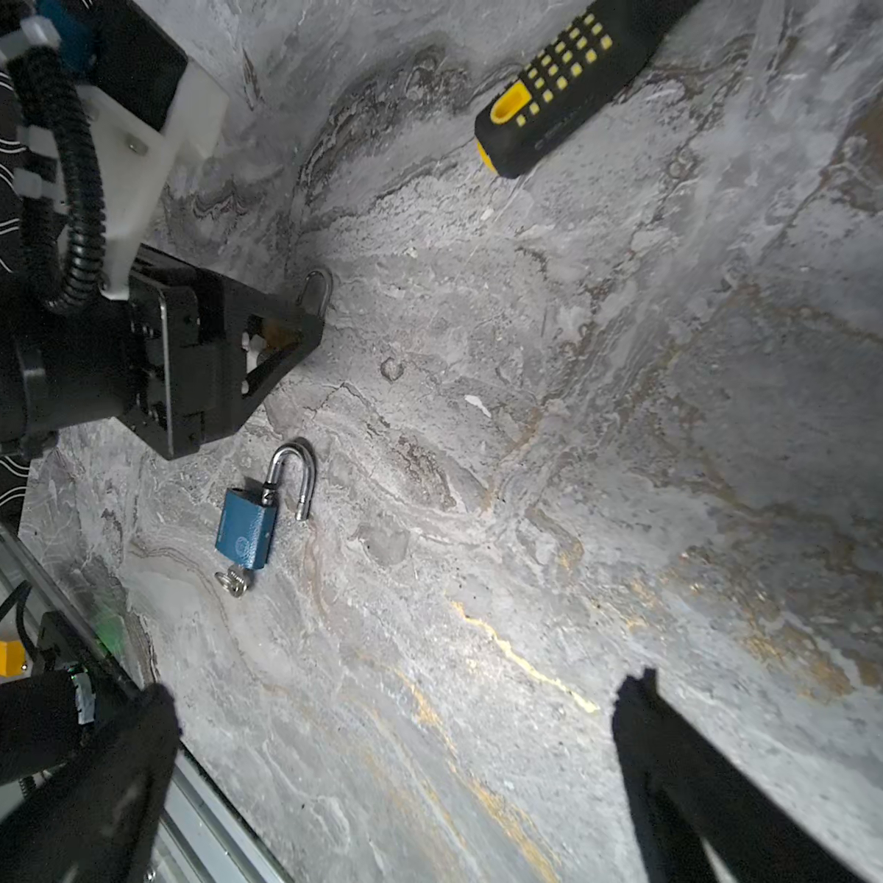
the blue padlock seen at (251, 510) distance (gripper tips) = 19.9 centimeters
